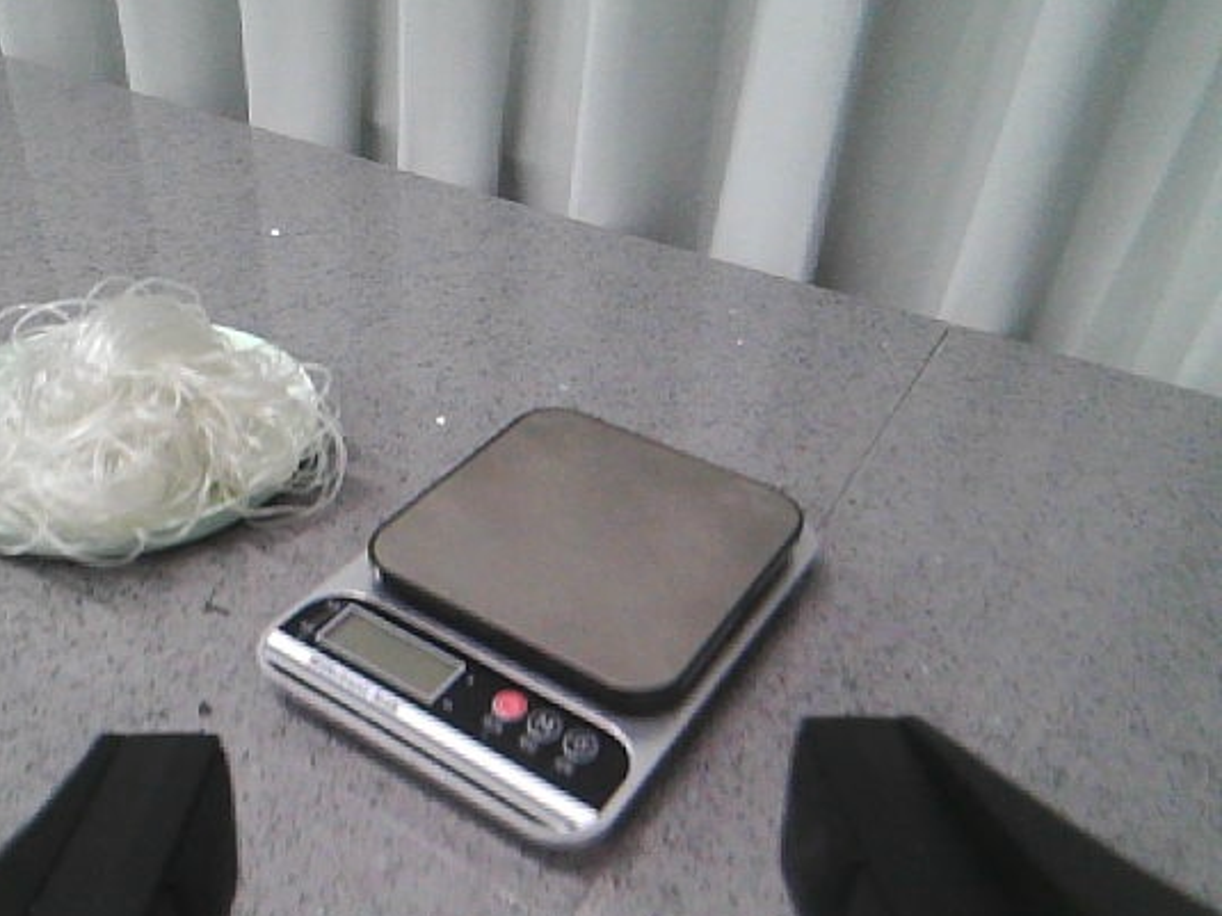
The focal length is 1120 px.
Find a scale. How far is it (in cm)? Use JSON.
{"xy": [533, 629], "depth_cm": 41.0}
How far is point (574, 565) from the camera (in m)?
0.440
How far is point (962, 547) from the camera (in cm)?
51.4
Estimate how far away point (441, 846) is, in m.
0.379
